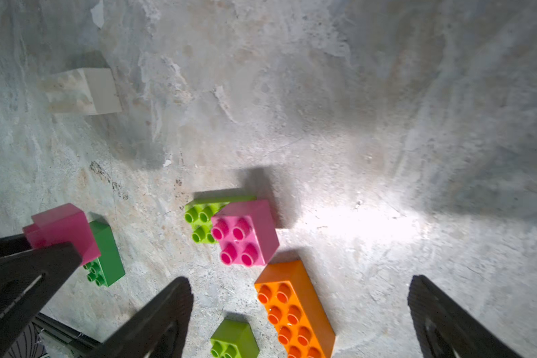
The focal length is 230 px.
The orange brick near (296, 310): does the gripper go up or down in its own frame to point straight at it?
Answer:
down
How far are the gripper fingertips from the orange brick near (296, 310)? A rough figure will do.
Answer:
roughly 7 centimetres
